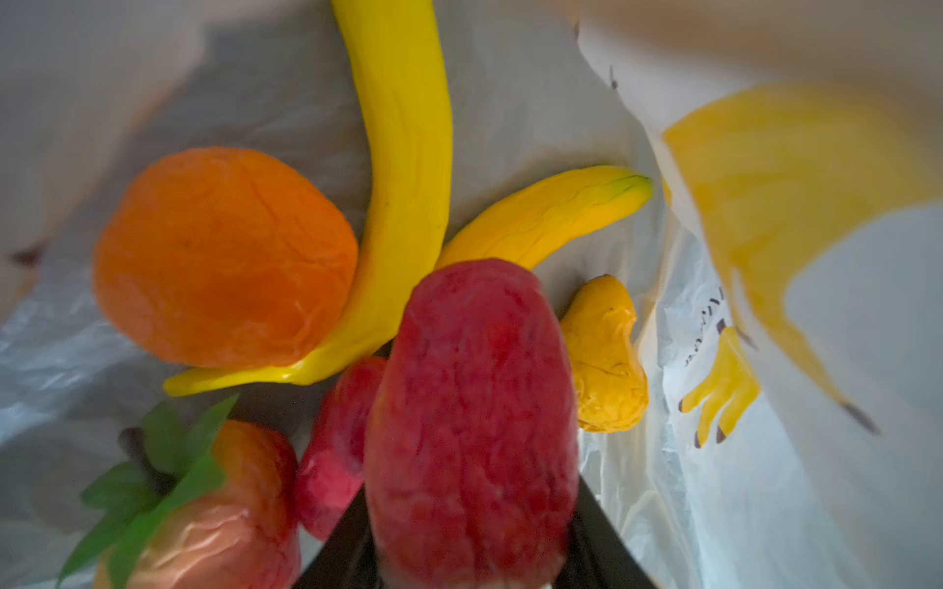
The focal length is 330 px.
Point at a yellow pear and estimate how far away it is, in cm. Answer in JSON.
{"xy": [607, 357], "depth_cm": 17.1}
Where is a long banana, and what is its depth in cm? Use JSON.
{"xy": [403, 178], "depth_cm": 10.4}
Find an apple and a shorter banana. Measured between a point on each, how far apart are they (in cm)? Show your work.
Apple: pixel (230, 509), depth ≈ 8.8 cm
Shorter banana: pixel (545, 219), depth ≈ 14.1 cm
Gap in the image plane ≈ 12.7 cm
Depth gap = 14.1 - 8.8 = 5.3 cm
Distance = sqrt(gap in the image plane^2 + depth gap^2) = sqrt(12.7^2 + 5.3^2) = 13.8 cm
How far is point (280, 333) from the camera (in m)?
0.087
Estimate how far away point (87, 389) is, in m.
0.096
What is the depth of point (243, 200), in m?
0.079
